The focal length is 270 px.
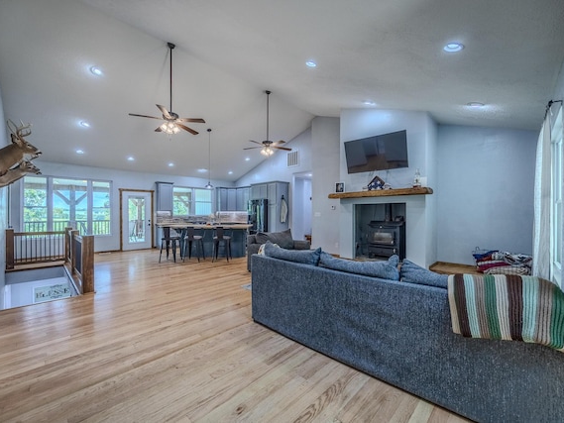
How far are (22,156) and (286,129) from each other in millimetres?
6216

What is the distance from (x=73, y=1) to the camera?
3.39m

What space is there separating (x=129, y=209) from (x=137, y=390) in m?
7.96

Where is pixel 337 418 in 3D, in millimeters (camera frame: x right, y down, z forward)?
(327, 1228, 1597)

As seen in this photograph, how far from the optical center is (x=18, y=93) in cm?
472

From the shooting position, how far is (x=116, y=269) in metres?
5.51

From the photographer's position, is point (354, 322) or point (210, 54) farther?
point (210, 54)

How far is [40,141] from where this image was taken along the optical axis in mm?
6092

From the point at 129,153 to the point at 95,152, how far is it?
797 millimetres

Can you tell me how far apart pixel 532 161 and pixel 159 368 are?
20.9 feet

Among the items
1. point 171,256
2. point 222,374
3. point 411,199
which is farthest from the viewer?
point 171,256

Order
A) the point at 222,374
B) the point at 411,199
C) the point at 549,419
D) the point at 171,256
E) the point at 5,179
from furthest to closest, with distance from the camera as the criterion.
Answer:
1. the point at 171,256
2. the point at 411,199
3. the point at 5,179
4. the point at 222,374
5. the point at 549,419

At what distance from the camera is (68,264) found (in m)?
6.01

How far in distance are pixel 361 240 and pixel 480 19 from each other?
4.57 metres

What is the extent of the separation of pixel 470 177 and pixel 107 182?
375 inches

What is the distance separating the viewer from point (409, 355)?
179 centimetres

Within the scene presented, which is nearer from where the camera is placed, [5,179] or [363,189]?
[5,179]

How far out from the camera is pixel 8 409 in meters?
1.58

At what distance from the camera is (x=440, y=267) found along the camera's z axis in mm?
5268

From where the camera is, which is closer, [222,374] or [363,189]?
[222,374]

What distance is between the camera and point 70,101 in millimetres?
5092

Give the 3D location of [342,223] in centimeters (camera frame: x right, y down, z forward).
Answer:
(135, 27, 606)

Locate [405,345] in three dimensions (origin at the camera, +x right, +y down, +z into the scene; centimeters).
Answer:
(82, 89, 180)
